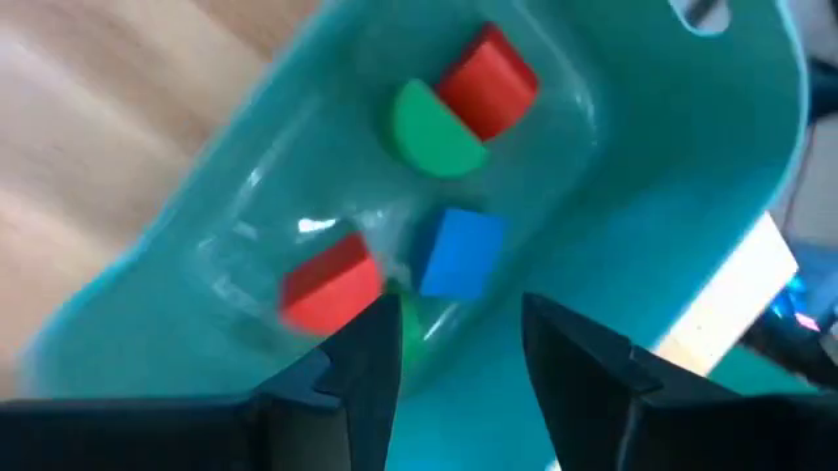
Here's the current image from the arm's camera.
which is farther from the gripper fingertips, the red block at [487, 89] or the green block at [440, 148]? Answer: the red block
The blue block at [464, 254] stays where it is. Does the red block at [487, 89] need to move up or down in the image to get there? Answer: down
